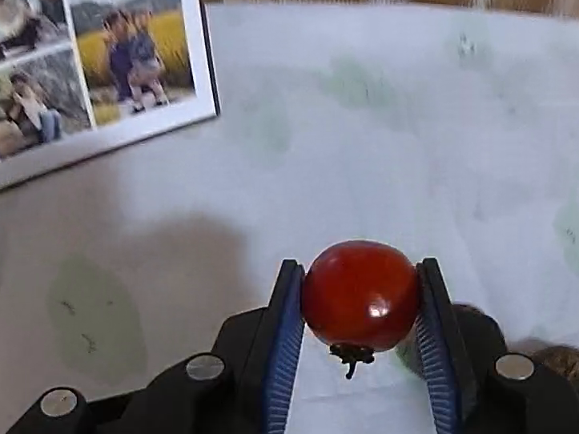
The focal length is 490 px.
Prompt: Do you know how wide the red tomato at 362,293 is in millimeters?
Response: 28 mm.

